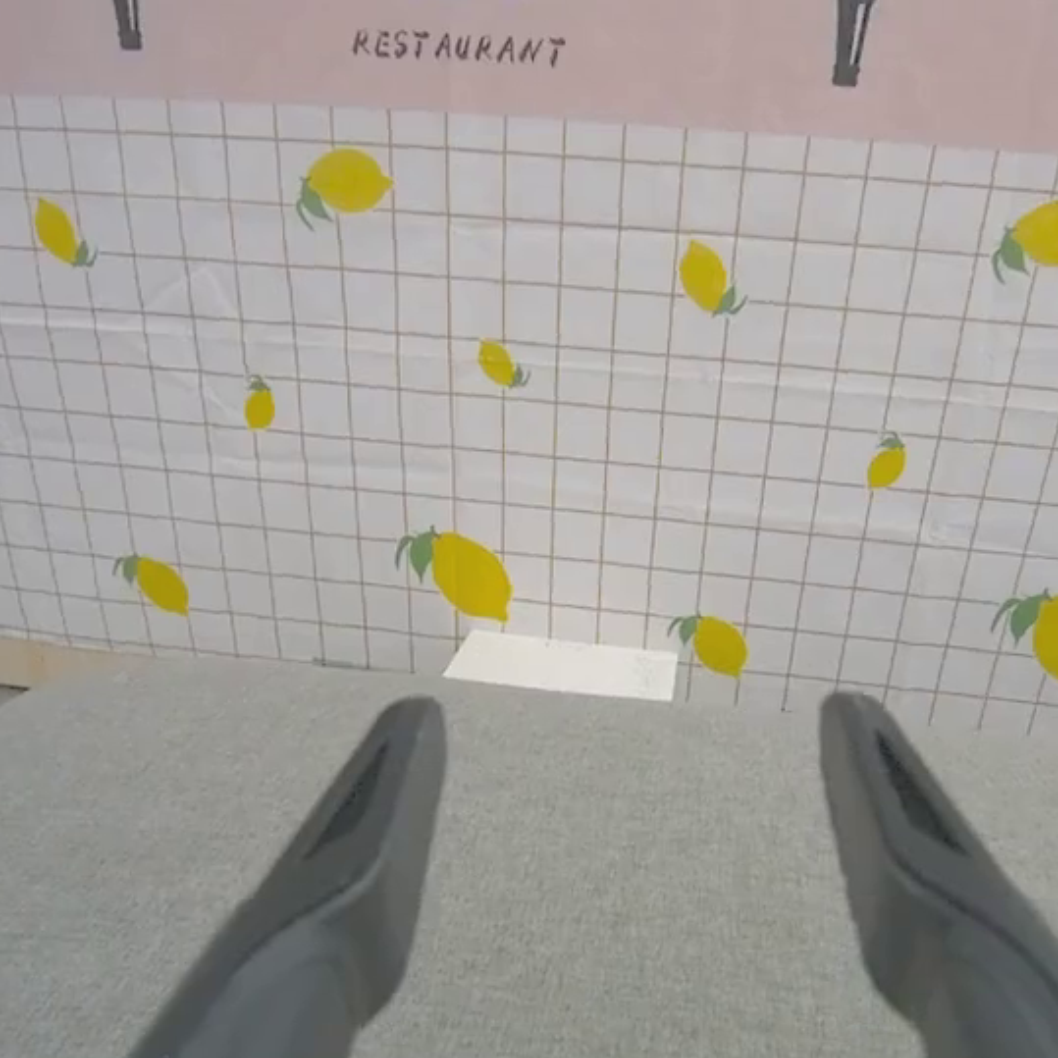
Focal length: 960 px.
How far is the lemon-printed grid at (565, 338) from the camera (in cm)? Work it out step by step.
Actual size ≈ 45.8 cm
Edges: (542, 633), (582, 124)
Size in pixels = √((582 - 542)² + (633 - 124)²) = 511 px
Distance from the camera = focal length · actual size / size in pixels = 960 · 45.8 / 511 = 86.0 cm
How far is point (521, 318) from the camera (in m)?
0.85
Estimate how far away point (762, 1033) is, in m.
0.27
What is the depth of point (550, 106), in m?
0.77
